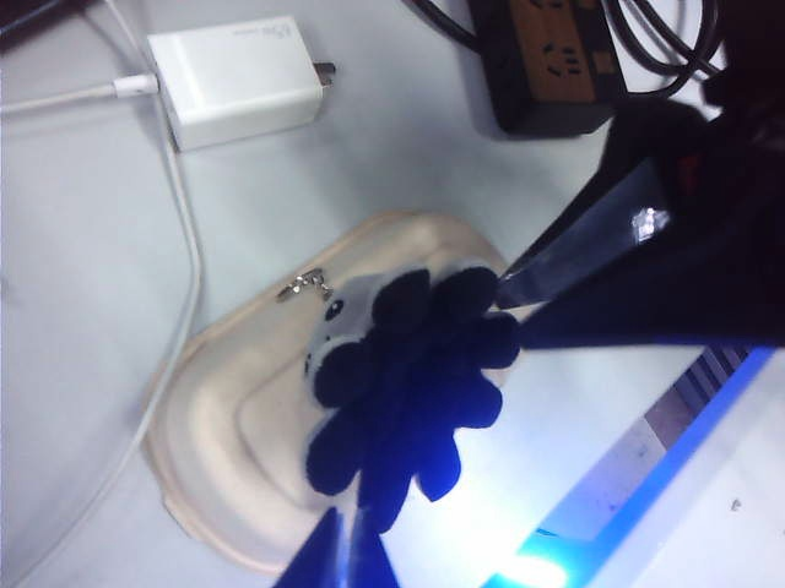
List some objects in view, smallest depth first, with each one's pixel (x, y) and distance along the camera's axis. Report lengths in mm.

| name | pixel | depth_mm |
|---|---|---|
| beige zippered case | [228, 437] | 198 |
| white power adapter | [228, 82] | 245 |
| white charging cable | [144, 83] | 246 |
| black power strip | [551, 67] | 305 |
| black power cord | [461, 34] | 329 |
| black power cord | [707, 33] | 393 |

